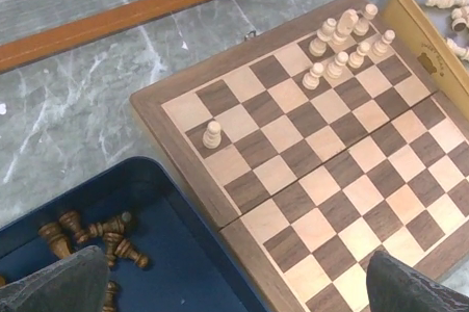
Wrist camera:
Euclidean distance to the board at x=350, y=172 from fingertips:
28.8 centimeters
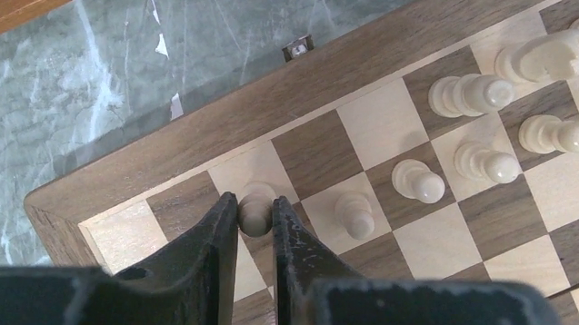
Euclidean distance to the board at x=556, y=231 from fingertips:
13.3 centimeters
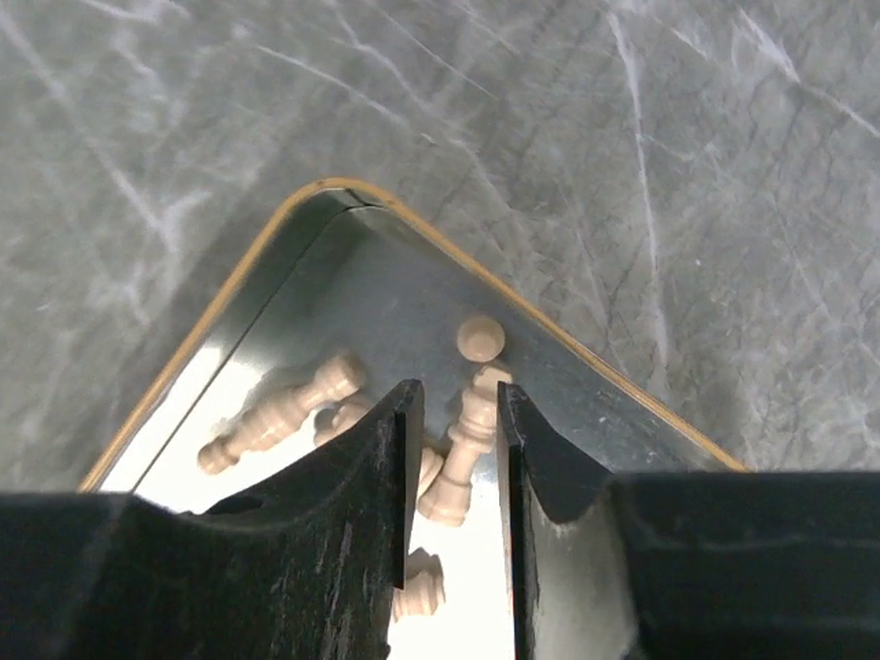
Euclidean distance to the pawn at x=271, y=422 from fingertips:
7.7 centimeters
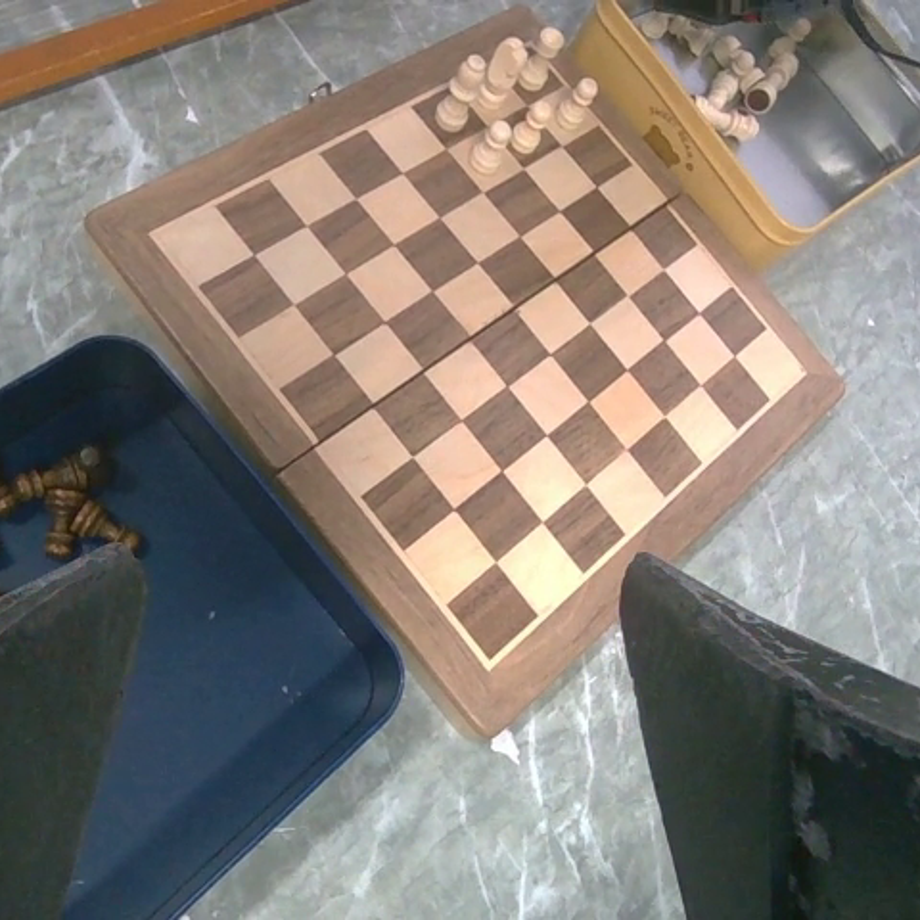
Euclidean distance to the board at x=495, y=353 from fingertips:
26.4 centimeters
